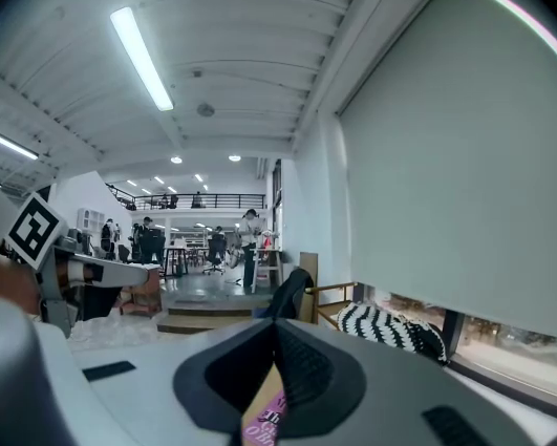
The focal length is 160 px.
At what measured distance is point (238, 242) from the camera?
10.464 feet

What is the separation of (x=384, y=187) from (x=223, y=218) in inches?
147.02

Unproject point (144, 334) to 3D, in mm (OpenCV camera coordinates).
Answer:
(-1636, 1294, 1282)

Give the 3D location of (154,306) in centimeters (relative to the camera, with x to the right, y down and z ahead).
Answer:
(-192.6, 124.9, 186.8)

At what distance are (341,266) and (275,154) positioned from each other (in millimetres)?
2109

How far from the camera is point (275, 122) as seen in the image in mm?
2243

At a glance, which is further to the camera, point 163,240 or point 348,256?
point 163,240

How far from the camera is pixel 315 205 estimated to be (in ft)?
5.980

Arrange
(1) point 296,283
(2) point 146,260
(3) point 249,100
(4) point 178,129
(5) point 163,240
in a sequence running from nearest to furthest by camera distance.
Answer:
1. (1) point 296,283
2. (3) point 249,100
3. (4) point 178,129
4. (2) point 146,260
5. (5) point 163,240

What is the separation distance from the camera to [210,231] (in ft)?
12.882

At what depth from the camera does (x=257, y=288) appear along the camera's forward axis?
2.795 m

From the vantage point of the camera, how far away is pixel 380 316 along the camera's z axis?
64.4cm

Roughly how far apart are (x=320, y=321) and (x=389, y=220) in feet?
4.020

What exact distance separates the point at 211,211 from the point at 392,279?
405.4 centimetres

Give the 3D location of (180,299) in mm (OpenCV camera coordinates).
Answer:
(-1568, 1192, 2114)

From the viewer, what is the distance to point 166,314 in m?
1.723

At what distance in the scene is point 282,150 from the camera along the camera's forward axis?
2.648m

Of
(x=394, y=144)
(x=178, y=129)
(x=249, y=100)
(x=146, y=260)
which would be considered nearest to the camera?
(x=394, y=144)

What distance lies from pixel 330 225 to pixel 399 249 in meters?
0.646

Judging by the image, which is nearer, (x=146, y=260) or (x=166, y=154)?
(x=166, y=154)

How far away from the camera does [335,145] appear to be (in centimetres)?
157.4

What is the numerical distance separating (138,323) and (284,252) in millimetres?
2837

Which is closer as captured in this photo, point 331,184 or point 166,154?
point 331,184
